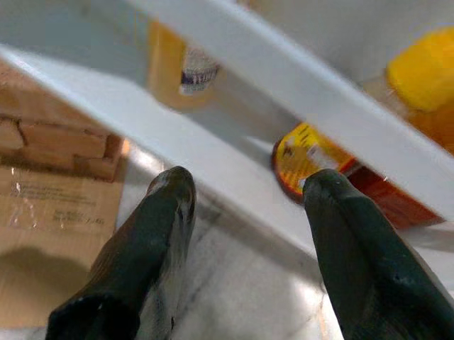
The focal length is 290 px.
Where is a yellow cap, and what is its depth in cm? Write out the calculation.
Location: (421, 71)
Edges: (420, 39), (420, 109)
Size in the image = 109 - 39 = 70 px
Actual size ≈ 3.0 cm
Depth = focal length * actual size / size in the image = 290 * 3.0 / 70 = 12.4 cm
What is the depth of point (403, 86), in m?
0.128
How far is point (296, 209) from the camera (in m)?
0.211
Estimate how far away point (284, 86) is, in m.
0.123
